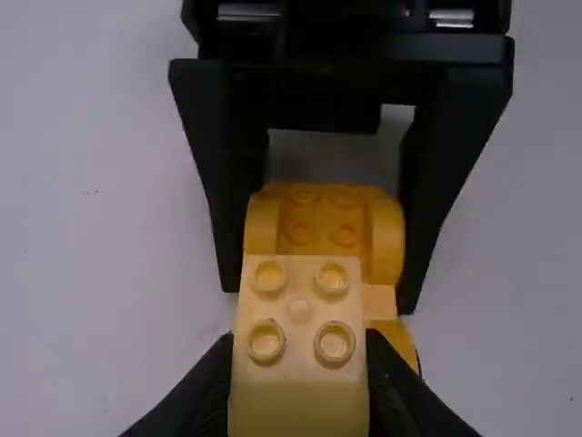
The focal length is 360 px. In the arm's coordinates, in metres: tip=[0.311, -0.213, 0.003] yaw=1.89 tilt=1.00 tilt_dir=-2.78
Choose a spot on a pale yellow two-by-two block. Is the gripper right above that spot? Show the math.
Pale yellow two-by-two block: at (300, 305)
Going straight down, the gripper lands at: (300, 351)
Error right in the image ~ 0.001 m
Error up in the image ~ 0.008 m
Image right, in the arm's axes = (cos(yaw), sin(yaw)) = (cos(1.89), sin(1.89)) = (-0.314, 0.949)
Image up, in the arm's axes = (-sin(yaw), cos(yaw)) = (-0.949, -0.314)
Move = error right * image right + error up * image up = 0.001 * (-0.314, 0.949) + 0.008 * (-0.949, -0.314) = (-0.008, -0.002) m
New position = tip + move = (0.311, -0.213) + (-0.008, -0.002) = (0.303, -0.215) m
Length of the move = sqrt((-0.008)**2 + (-0.002)**2) = 0.008 m
Lined up (within 0.02 m)? 0.008 < 0.02, so yes
